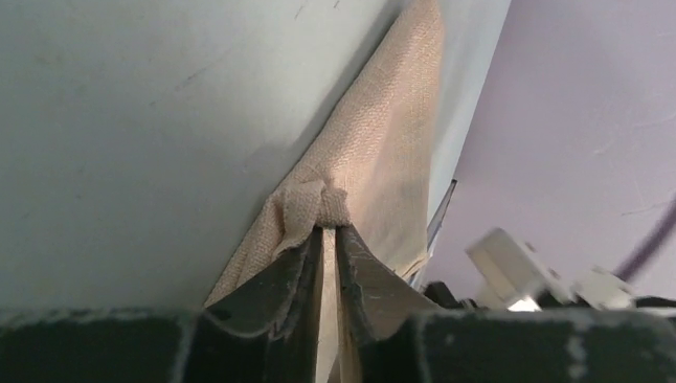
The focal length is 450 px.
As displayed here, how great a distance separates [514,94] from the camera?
1.934ft

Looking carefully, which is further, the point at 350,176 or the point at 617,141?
the point at 617,141

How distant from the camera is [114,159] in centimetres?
6.5

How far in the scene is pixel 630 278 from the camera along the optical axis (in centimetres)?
67.4

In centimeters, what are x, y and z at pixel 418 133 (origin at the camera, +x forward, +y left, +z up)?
(20.0, -3.5, 2.6)

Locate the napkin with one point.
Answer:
(392, 117)

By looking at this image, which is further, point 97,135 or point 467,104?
point 467,104

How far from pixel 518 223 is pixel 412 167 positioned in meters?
0.56

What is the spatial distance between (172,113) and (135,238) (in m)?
0.02

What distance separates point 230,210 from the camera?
0.10m

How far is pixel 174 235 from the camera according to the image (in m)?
0.09

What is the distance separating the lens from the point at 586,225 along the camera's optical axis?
0.66 metres

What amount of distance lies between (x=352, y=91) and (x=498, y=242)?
140 millimetres

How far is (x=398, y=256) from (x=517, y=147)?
42.9 centimetres

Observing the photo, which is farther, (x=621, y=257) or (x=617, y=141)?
(x=621, y=257)

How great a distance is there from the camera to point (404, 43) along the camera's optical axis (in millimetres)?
151

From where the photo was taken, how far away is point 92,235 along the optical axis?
67 mm

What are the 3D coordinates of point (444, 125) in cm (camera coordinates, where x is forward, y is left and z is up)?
(37.3, -8.8, 5.5)
